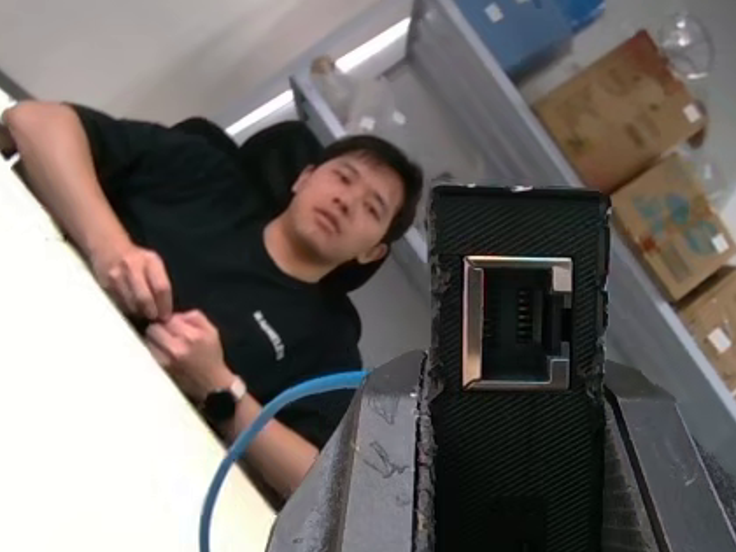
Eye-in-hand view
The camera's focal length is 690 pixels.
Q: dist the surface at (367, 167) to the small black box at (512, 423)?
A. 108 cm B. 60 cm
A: A
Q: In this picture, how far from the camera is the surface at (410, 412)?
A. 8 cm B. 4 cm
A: A
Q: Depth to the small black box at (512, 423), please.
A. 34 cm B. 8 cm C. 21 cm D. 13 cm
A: B
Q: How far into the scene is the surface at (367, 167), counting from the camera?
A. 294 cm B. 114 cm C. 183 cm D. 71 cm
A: B
